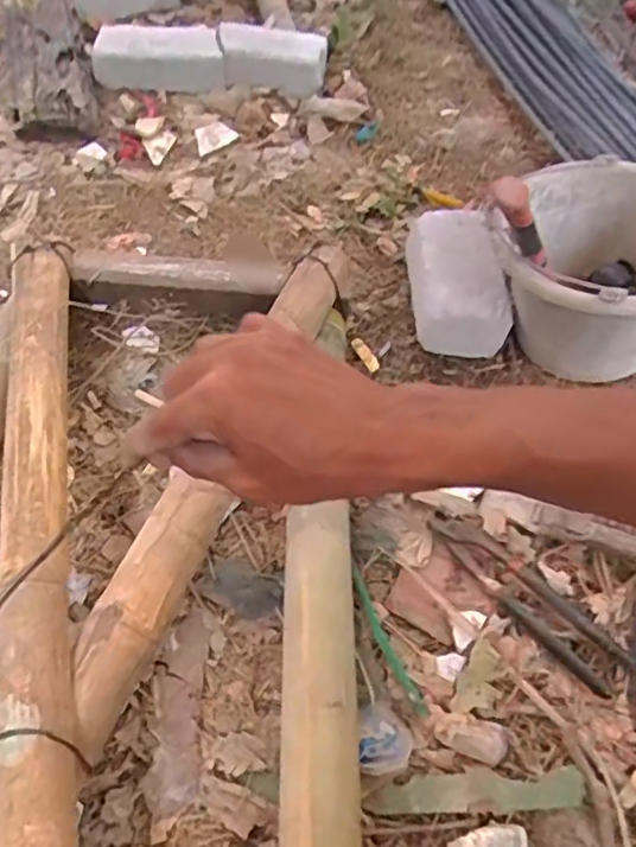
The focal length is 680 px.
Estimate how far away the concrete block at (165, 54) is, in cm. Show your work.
Opposite edges: (91, 57), (223, 59)
Real span ~ 22.9 cm
Span in pixels = sqrt((223 - 91)**2 + (59 - 57)**2) = 132 px
Distance from the camera = focal length * real span / span in pixels = 680 * 22.9 / 132 = 118.0 cm
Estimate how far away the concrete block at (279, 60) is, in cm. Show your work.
Opposite edges: (220, 42), (327, 58)
Real span ~ 19.1 cm
Span in pixels = sqrt((327 - 220)**2 + (58 - 42)**2) = 108 px
Distance from the camera = focal length * real span / span in pixels = 680 * 19.1 / 108 = 120.3 cm
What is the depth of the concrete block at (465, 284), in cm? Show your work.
Opposite edges: (448, 209), (468, 358)
Real span ~ 19.1 cm
Span in pixels = sqrt((468 - 448)**2 + (358 - 209)**2) = 150 px
Distance from the camera = focal length * real span / span in pixels = 680 * 19.1 / 150 = 86.6 cm
